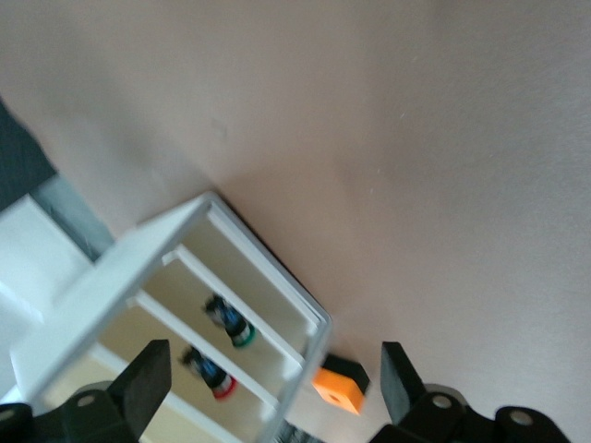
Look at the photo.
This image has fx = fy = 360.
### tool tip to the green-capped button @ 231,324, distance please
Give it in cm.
33.0 cm

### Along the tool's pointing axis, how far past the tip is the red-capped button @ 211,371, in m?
0.276 m

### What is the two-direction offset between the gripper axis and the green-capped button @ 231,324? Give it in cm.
Left: 8.0 cm, down: 9.7 cm

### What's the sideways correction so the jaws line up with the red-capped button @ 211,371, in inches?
Left: 4.0 in

